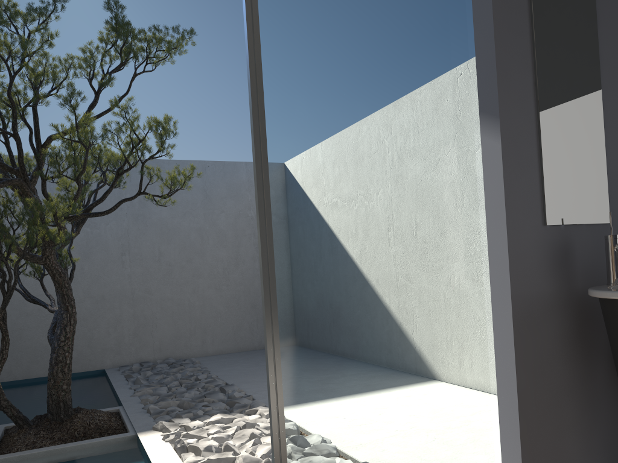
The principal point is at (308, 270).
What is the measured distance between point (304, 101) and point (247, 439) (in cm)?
247

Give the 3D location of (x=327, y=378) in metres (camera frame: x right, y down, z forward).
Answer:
(0.06, 0.35, 1.73)

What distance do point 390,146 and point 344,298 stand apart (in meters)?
0.56

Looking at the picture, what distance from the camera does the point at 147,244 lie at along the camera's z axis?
718 cm

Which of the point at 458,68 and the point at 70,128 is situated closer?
the point at 458,68

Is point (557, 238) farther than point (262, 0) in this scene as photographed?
Yes

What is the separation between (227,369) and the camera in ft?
20.7

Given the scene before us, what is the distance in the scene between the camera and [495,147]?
1941 millimetres

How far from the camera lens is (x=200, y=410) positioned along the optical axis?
431 centimetres

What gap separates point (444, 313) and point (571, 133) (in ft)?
2.84

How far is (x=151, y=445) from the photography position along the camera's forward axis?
3574 millimetres

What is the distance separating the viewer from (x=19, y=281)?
445 centimetres

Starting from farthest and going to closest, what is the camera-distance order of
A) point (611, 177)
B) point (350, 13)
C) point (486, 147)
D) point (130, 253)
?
point (130, 253) > point (611, 177) > point (486, 147) > point (350, 13)

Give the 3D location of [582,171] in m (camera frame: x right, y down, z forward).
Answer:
(1.06, -0.38, 2.07)

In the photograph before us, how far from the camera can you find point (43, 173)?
3.62 metres

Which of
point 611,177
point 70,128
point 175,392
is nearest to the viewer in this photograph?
point 611,177

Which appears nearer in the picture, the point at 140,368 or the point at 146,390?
the point at 146,390

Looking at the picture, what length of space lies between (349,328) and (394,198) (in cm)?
48

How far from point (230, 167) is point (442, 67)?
19.7 feet

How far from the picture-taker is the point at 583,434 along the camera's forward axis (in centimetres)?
205

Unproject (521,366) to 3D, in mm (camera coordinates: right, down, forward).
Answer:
(766, 349, 1926)

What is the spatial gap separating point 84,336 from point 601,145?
6334 mm

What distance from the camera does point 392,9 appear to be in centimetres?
188
